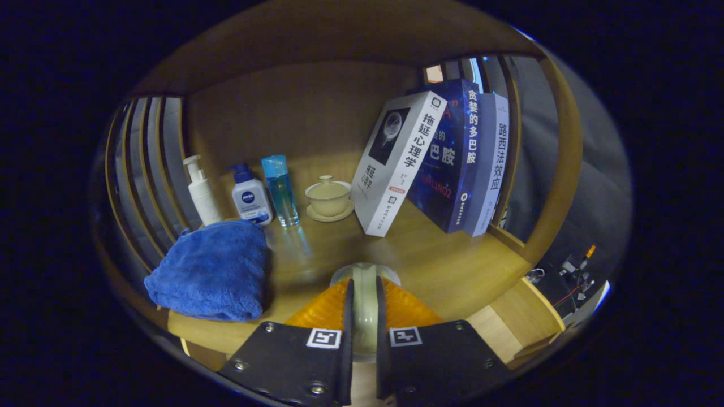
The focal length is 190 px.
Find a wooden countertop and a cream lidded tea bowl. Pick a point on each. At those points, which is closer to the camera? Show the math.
Wooden countertop: at (446, 259), depth ≈ 22.5 cm
Cream lidded tea bowl: at (327, 195), depth ≈ 28.7 cm
Compare the depths: 22.5 < 28.7
Closer to the camera: wooden countertop
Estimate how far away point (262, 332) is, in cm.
5.2
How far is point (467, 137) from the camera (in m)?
0.198
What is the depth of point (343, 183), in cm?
33.6
